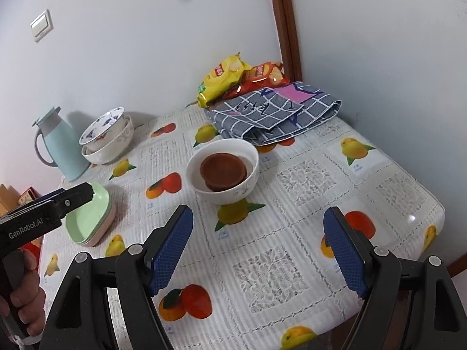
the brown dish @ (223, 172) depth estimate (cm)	32.1
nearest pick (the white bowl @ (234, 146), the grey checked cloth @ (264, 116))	white bowl
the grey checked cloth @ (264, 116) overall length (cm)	27.0
